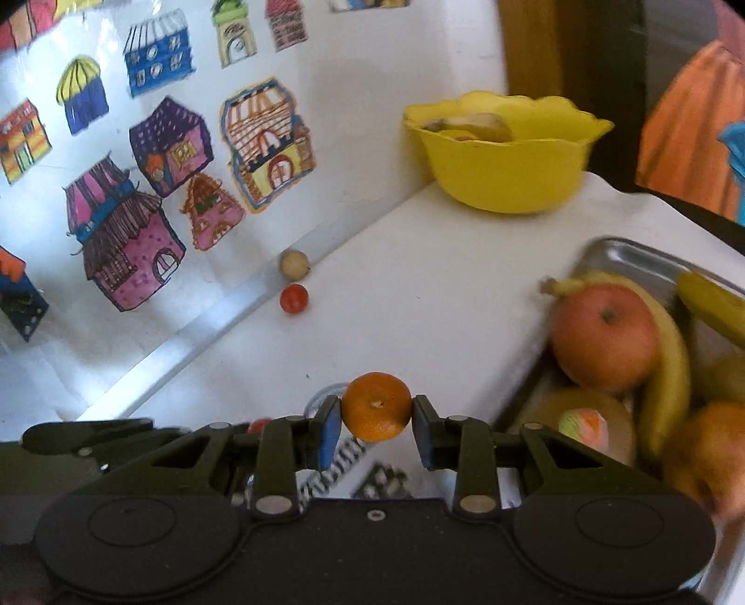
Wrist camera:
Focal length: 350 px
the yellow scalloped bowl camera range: 27 cm
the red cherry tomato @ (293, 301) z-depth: 29 cm
